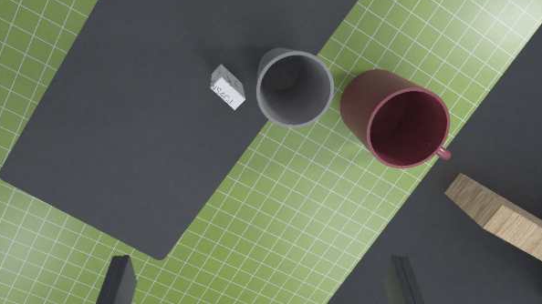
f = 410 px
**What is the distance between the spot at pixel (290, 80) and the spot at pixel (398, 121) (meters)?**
0.138

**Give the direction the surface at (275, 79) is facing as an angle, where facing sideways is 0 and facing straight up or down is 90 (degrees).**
90

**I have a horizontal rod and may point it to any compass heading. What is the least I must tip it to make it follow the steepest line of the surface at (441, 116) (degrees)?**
90

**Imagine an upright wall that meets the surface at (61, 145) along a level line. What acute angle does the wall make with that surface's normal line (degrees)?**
0

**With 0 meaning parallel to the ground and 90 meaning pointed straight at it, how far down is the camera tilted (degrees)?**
67

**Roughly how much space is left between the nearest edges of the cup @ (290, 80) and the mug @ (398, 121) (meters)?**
0.044

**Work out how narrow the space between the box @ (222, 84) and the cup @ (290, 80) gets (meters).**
0.013

